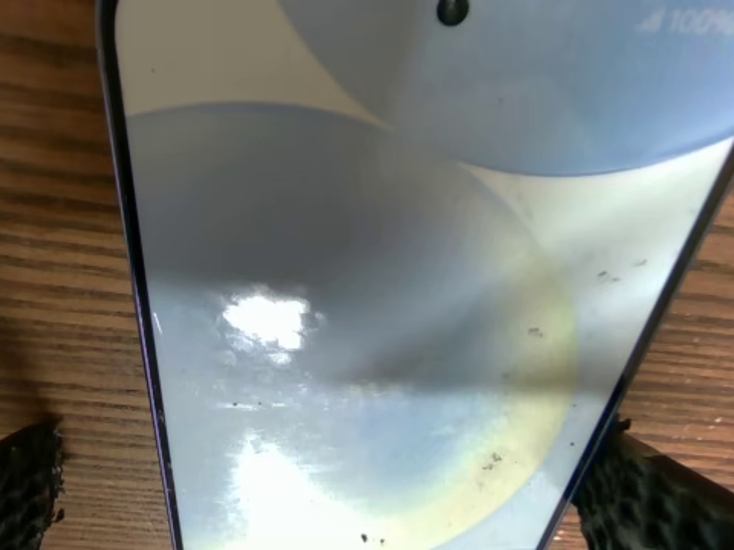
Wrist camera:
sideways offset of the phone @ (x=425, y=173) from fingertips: 0.018 m right
